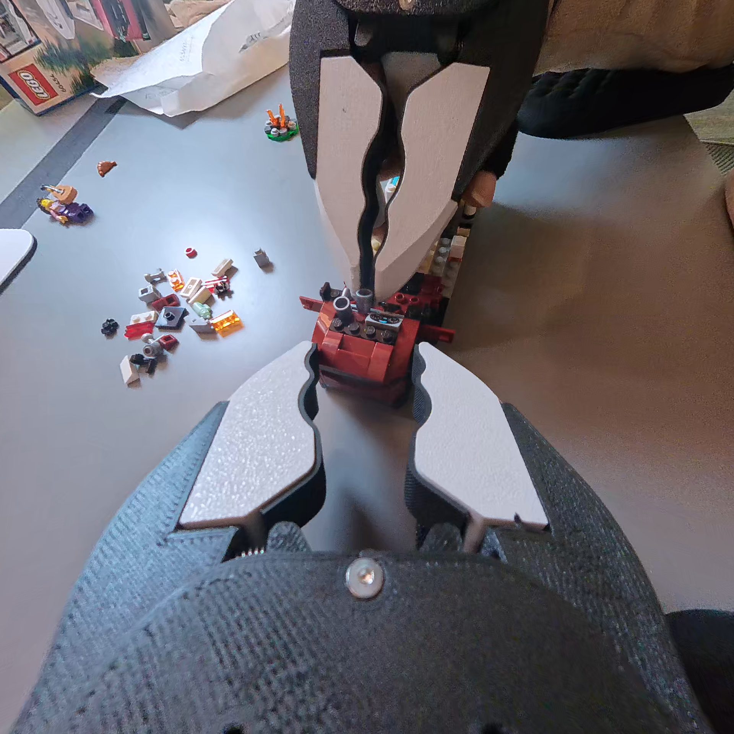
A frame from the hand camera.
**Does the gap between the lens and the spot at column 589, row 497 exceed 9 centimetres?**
no

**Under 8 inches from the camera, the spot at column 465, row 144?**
yes

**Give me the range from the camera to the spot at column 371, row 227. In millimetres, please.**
Somewhere near 144 millimetres.

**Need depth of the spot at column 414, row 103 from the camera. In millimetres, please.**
Somewhere near 114 millimetres.

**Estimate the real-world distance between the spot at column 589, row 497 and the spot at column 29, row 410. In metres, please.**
Around 0.280 metres.

